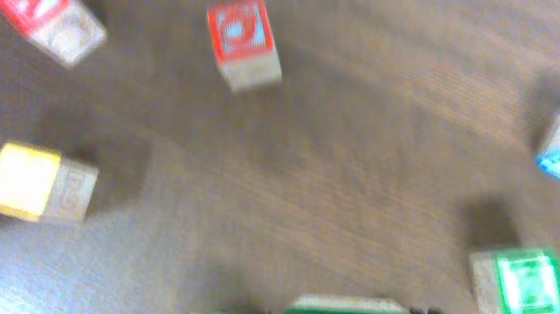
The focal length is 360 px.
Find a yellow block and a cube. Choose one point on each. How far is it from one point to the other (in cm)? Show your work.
Yellow block: at (22, 177), depth: about 18.0 cm
Cube: at (238, 22), depth: about 19.1 cm
Offset in the image plane: about 13.4 cm
Depth offset = 19.1 - 18.0 = 1.1 cm
Total distance = sqrt(offset in the image plane^2 + depth offset^2) = sqrt(13.4^2 + 1.1^2) = 13.4 cm
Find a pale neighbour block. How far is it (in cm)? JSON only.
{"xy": [55, 22], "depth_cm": 19.7}
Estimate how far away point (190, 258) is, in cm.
20.5
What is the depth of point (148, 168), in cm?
21.3
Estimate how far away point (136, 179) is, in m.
0.212
